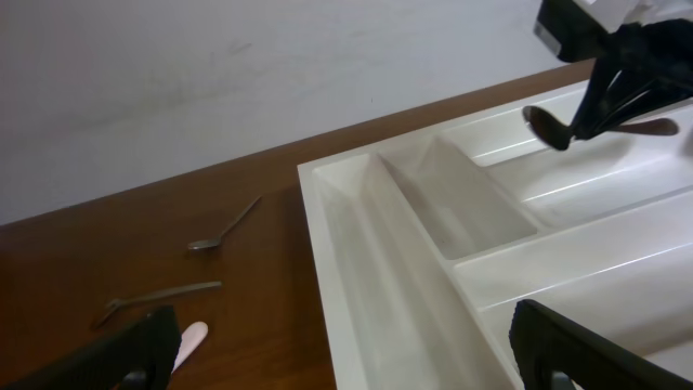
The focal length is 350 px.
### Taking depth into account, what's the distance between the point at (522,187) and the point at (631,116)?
Approximately 128 mm.

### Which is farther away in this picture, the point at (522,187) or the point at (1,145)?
The point at (1,145).

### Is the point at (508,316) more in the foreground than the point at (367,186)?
Yes.

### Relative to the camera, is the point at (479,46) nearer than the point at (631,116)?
No.

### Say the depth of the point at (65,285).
Approximately 419 mm.

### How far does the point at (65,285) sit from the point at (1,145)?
Approximately 296 mm.

